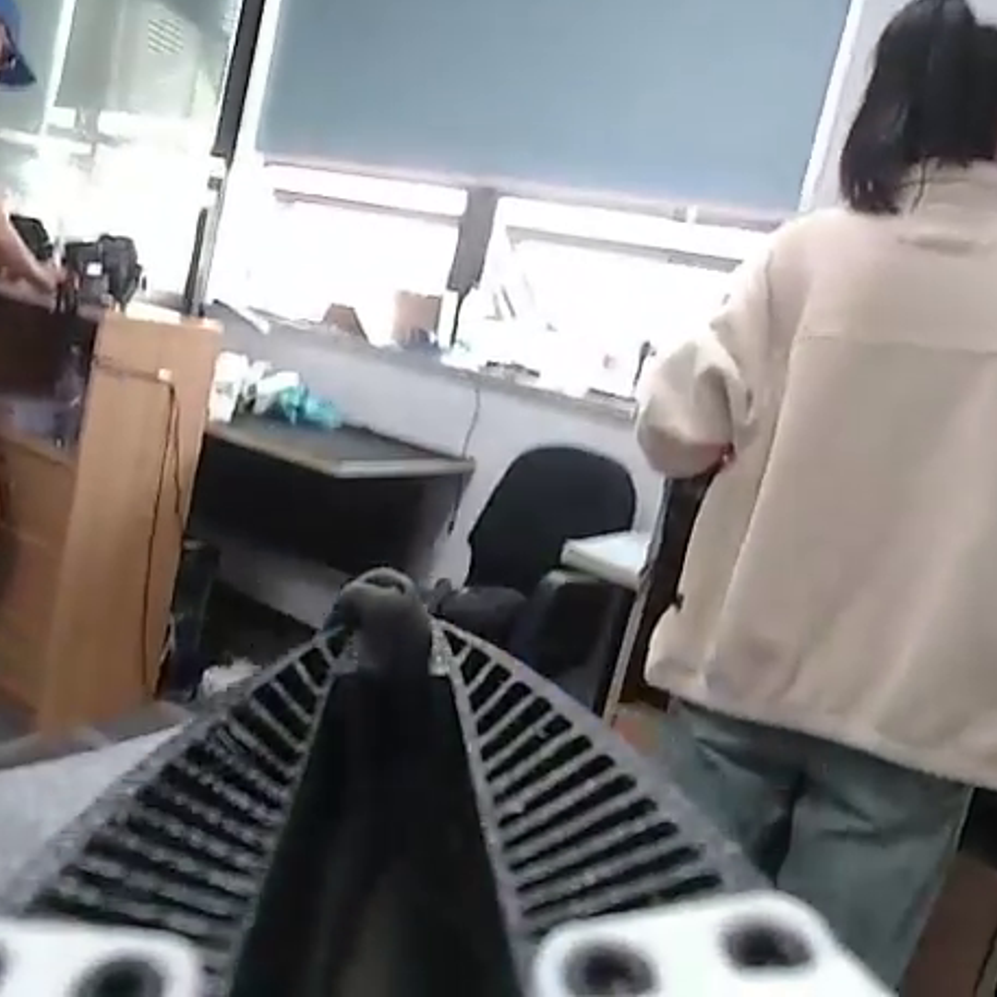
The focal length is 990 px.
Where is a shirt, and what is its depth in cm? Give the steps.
Pixel: (930, 380)
Endpoints: (819, 736), (984, 164)
Size in pixels = √((984 - 819)² + (736 - 164)²) = 595 px
Actual size ≈ 57.5 cm
Distance = focal length · actual size / size in pixels = 990 · 57.5 / 595 = 95.7 cm
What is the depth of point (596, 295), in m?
2.387
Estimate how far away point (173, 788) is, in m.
0.095
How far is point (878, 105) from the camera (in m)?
1.014
